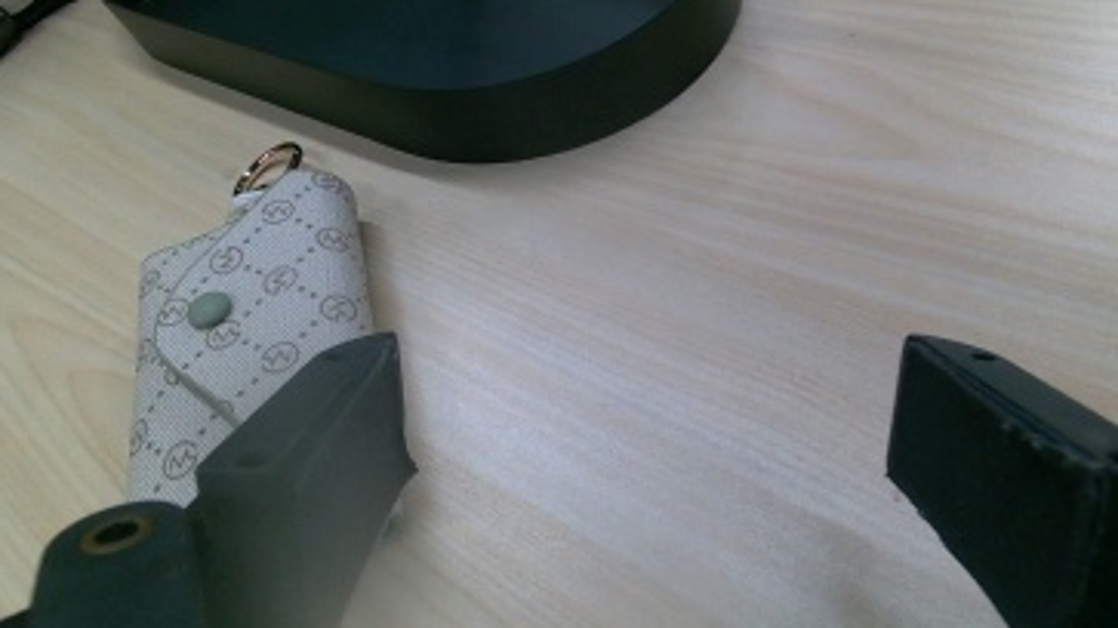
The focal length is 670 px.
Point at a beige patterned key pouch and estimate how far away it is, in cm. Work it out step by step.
Pixel: (235, 343)
Edge pixels: (133, 411), (357, 203)
Size in pixels = sqrt((357 - 133)^2 + (411 - 203)^2) = 306 px
Physical size ≈ 7.7 cm
Distance = focal length * physical size / size in pixels = 670 * 7.7 / 306 = 16.9 cm
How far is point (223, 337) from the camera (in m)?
0.157
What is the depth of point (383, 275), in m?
0.195
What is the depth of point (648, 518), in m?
0.144
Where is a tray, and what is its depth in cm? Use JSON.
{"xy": [445, 100], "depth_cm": 19.0}
